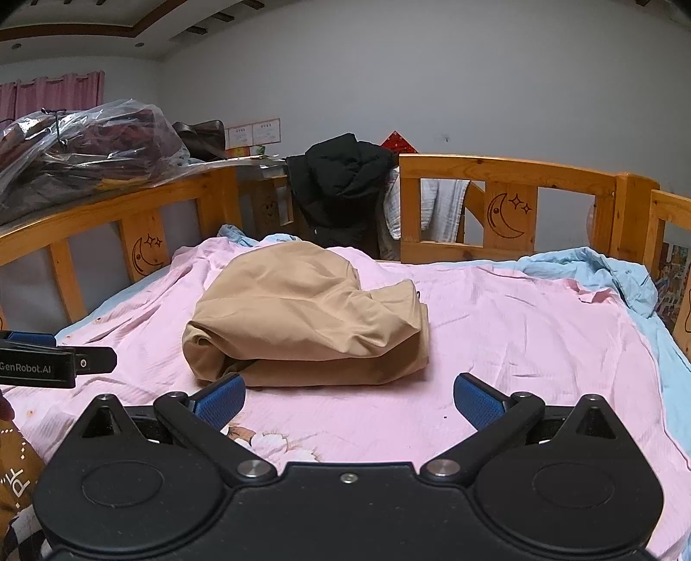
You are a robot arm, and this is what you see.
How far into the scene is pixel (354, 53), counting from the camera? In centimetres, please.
Approximately 196.7 cm
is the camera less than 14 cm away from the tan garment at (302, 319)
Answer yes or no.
No
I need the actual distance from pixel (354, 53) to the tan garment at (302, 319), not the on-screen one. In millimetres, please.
Approximately 2491 mm
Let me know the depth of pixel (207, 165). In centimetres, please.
Approximately 71.1 cm
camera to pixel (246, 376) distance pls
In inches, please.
Approximately 13.5 in
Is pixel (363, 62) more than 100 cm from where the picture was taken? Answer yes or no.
Yes
